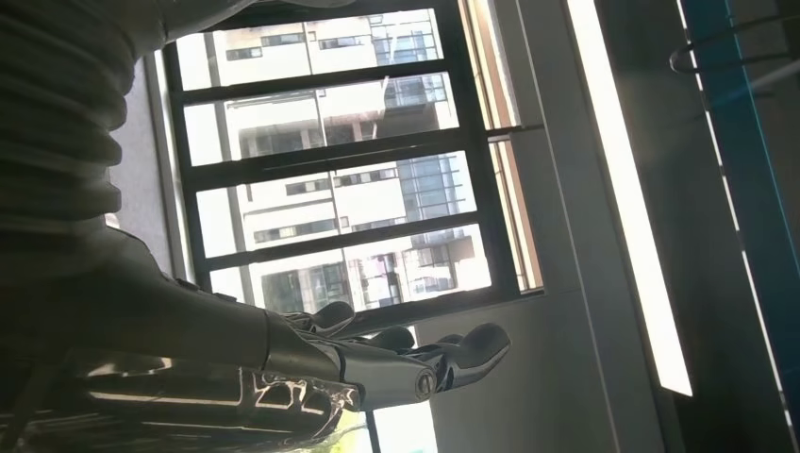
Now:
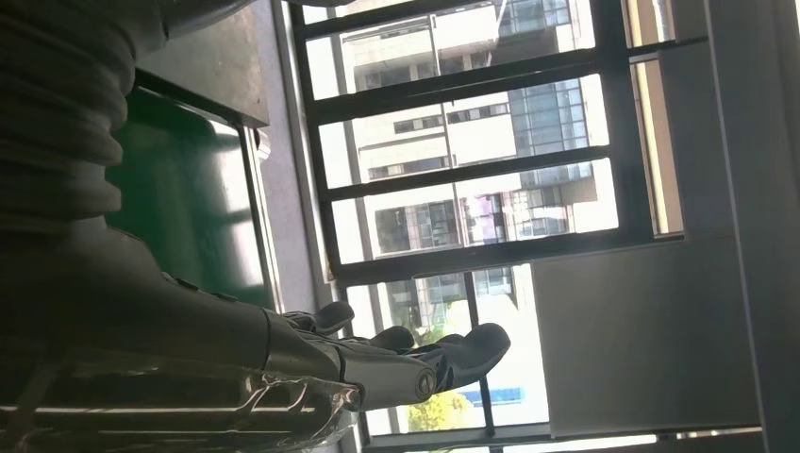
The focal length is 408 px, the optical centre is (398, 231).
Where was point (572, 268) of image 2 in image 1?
[454, 325]
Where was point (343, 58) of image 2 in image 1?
[227, 123]
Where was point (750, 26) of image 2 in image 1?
[573, 119]
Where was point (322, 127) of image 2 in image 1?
[200, 194]
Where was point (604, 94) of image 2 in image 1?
[469, 168]
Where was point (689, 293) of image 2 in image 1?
[554, 341]
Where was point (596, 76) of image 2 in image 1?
[462, 152]
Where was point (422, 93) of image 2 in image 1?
[308, 162]
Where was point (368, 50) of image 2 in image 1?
[254, 115]
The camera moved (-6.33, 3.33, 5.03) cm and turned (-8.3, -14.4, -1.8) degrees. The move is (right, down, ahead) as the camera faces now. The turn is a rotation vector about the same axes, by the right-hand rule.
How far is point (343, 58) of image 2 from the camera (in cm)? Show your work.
Same point in image 1: (227, 123)
Lens distortion: small
With the camera's turn undone = (227, 123) rotated by (8.3, 14.4, 1.8) degrees = (337, 63)
Shift in x = 337 - 343 = -6 px, too small to triangulate
Estimated depth ≈ 304.7 cm
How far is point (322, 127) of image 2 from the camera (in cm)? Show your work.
Same point in image 1: (200, 194)
Lens distortion: small
With the camera's turn undone = (200, 194) rotated by (8.3, 14.4, 1.8) degrees = (314, 134)
Shift in x = 314 - 322 = -8 px, too small to triangulate
Estimated depth ≈ 308.2 cm
